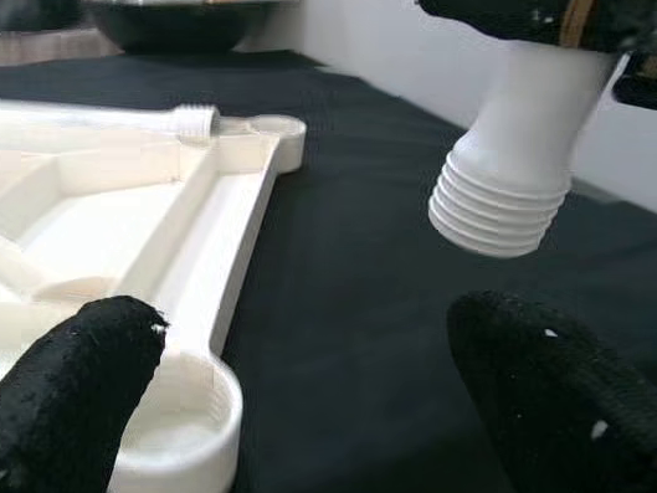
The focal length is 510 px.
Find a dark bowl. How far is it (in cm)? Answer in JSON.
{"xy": [150, 27], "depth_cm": 88.8}
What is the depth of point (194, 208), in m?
0.35
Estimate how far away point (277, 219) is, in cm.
37.0
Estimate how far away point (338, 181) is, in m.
0.43
